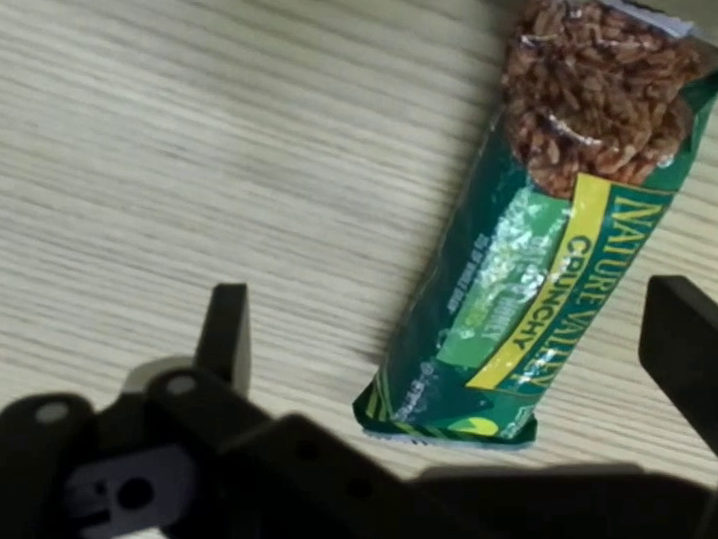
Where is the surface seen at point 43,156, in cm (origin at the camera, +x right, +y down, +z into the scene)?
(-8.1, -2.9, 18.1)

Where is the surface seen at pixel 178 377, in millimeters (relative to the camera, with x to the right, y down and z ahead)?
(-29, 17, 117)

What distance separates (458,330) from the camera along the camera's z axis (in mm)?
186

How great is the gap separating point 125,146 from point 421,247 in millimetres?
82

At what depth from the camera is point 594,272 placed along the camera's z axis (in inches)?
6.86

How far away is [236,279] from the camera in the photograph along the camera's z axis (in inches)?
8.07

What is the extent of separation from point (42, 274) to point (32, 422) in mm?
109

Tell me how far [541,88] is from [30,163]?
0.413 ft

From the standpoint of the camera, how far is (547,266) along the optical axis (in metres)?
0.173

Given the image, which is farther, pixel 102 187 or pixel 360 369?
pixel 360 369

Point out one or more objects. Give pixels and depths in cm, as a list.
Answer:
- green-wrapped bar [534,258]: 17.2 cm

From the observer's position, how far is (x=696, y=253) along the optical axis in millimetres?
204

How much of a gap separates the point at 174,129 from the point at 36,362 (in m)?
0.094

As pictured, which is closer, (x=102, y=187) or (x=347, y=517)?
(x=347, y=517)

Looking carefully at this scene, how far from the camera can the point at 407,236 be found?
198mm

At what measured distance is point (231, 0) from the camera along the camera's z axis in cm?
16.1

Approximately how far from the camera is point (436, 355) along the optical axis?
191mm

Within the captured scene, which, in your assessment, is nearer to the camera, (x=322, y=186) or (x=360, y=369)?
(x=322, y=186)
